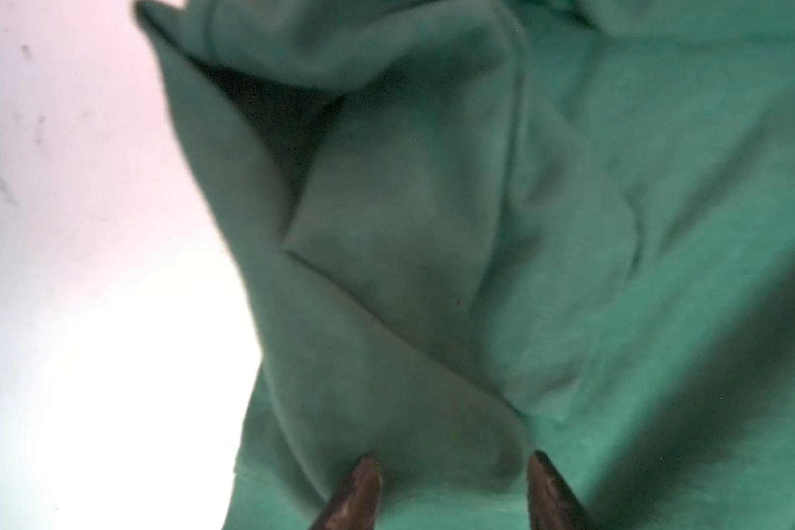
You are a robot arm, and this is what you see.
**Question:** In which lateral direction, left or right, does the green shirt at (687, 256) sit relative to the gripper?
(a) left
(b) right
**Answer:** b

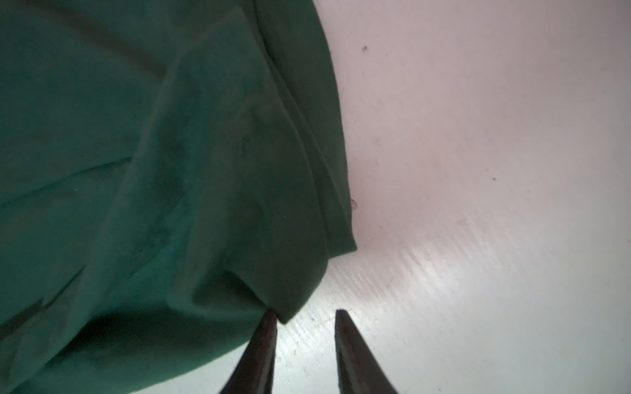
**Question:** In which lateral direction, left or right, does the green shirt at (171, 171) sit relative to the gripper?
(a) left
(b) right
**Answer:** a

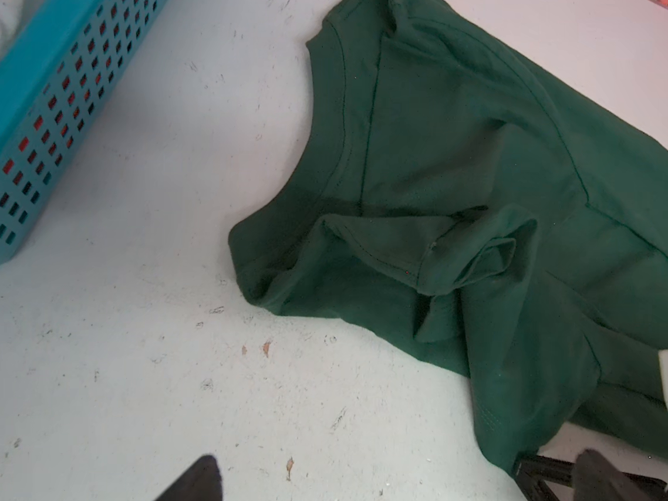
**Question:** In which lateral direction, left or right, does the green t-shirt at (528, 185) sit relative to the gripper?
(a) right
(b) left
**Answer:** a

